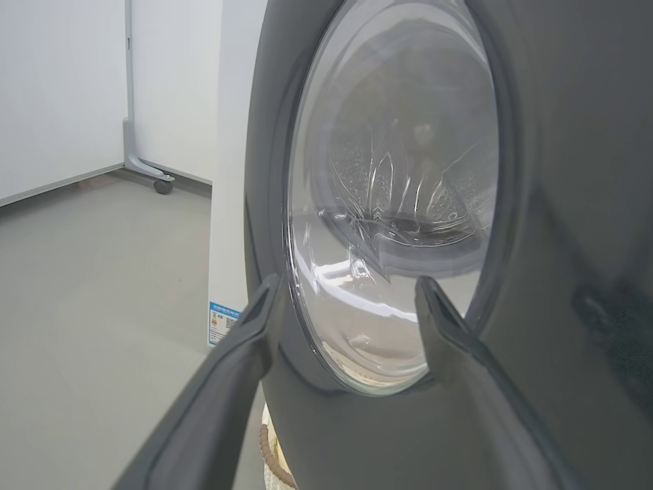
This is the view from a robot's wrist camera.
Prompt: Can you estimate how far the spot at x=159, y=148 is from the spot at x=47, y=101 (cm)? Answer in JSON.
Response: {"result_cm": 35.0}

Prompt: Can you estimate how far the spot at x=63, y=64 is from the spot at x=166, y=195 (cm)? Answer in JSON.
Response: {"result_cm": 45.5}

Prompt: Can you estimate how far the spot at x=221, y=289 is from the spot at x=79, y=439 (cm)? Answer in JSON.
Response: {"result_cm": 28.2}

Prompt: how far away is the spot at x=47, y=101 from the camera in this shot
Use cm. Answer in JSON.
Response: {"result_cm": 88.2}

